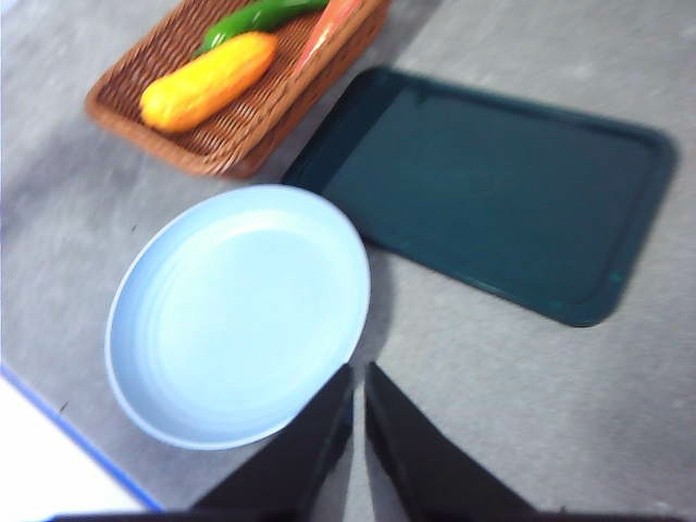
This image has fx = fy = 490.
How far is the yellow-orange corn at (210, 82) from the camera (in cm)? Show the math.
Physical span ≈ 14.2 cm
Edges: (143, 121), (276, 46)
Apparent span = √((276 - 143)² + (121 - 46)²) = 153 px
Distance from the camera = focal length × physical span / apparent span = 490 × 14.2 / 153 = 45.5 cm
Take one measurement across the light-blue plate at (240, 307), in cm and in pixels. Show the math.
Physical span ≈ 19.4 cm
Edges: (134, 422), (335, 207)
Apparent span = √((335 - 134)² + (422 - 207)²) = 294 px
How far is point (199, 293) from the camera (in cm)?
38.9
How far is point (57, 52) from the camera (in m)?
0.605
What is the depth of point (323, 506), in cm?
7.7
